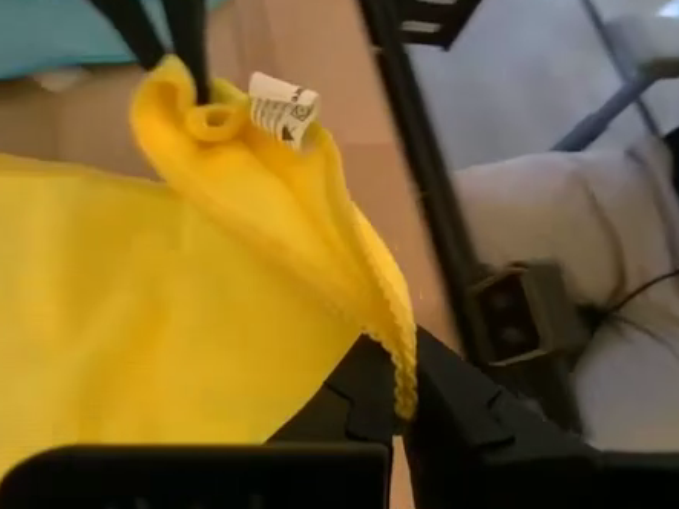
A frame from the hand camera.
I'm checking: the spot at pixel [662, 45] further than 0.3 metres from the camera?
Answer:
Yes.
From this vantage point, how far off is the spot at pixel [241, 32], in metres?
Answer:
0.301 metres.
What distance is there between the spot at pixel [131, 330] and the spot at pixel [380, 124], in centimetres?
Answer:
18.6 centimetres.
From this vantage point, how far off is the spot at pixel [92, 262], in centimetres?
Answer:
21.9 centimetres.
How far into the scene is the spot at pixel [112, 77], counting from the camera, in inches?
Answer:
10.3 inches.
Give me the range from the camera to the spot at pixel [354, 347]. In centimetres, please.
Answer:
8.9 centimetres.
